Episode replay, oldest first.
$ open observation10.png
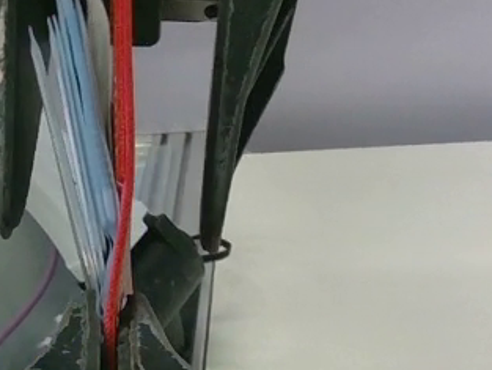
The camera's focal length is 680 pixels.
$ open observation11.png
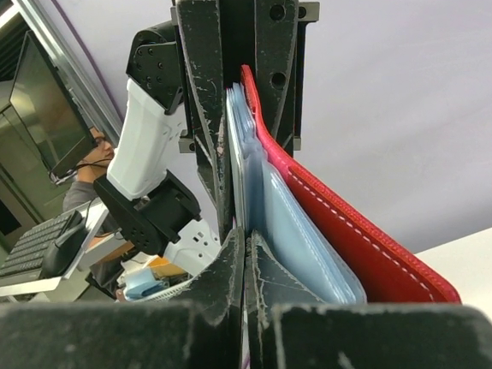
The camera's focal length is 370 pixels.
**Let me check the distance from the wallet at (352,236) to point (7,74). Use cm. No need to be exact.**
538 centimetres

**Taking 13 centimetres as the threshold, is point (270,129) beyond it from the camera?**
yes

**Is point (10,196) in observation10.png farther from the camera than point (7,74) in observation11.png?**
no

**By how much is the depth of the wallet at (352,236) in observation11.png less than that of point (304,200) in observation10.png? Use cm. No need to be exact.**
61 centimetres

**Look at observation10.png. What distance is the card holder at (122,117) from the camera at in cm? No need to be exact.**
13 centimetres

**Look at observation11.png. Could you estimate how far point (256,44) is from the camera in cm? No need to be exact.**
19 centimetres

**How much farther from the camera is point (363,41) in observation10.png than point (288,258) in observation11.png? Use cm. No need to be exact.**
62 centimetres

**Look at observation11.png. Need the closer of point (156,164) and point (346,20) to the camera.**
point (156,164)

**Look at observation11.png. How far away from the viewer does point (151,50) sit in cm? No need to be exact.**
31 centimetres

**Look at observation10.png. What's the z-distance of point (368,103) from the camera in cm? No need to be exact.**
79 centimetres

